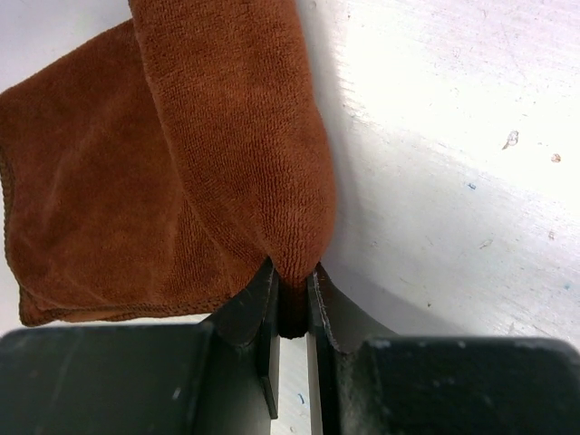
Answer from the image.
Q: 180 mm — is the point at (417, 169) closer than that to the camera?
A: Yes
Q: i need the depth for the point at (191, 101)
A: Around 156 mm
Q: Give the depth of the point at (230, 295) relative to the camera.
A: Around 174 mm
